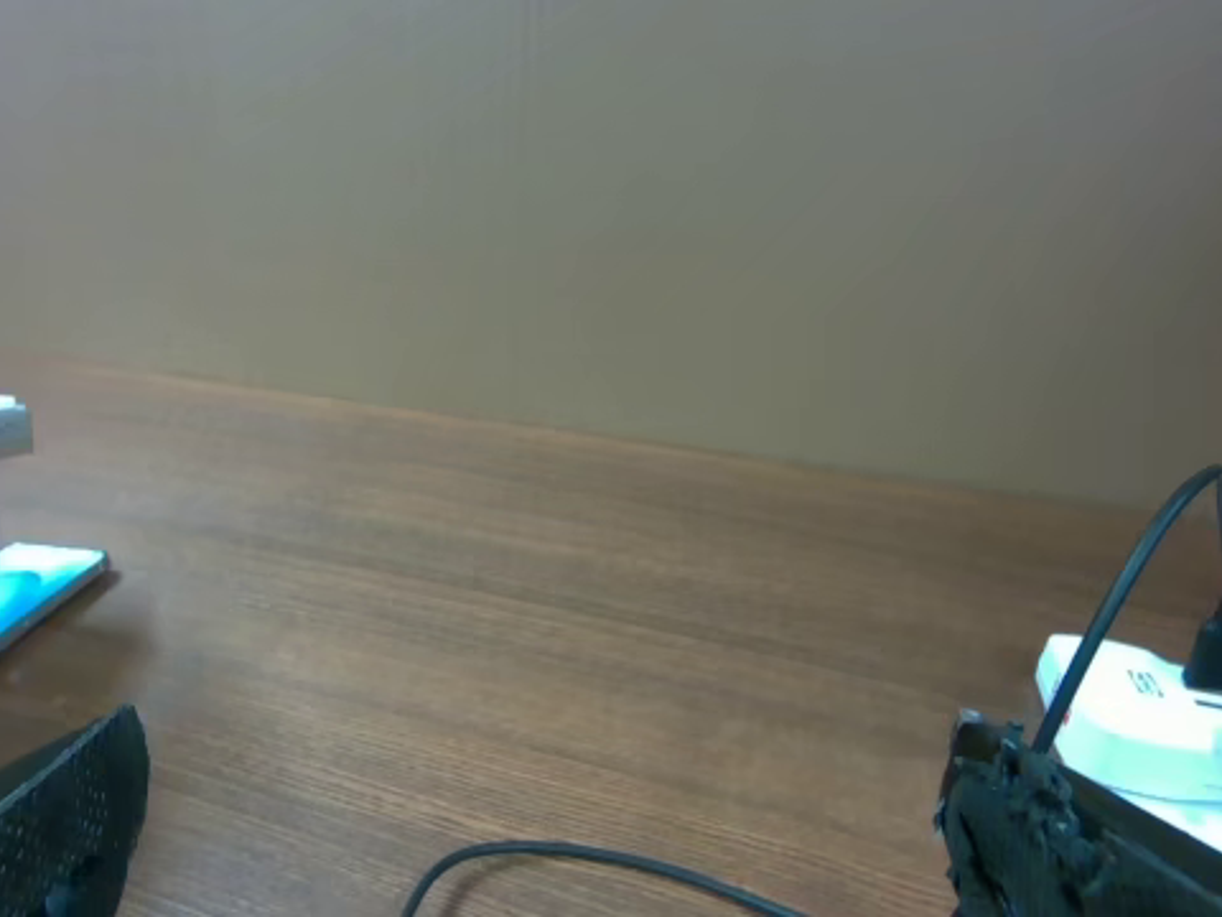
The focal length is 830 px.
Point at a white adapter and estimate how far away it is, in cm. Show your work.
Location: (1179, 742)
Edges: (1151, 795), (1199, 691)
Span in pixels = √((1199 - 1151)² + (795 - 691)²) = 115 px
Actual span ≈ 4.2 cm
Distance from the camera = focal length · actual span / span in pixels = 830 · 4.2 / 115 = 30.3 cm
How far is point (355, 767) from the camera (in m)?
0.334
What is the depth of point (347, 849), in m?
0.299
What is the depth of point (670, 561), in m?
0.482
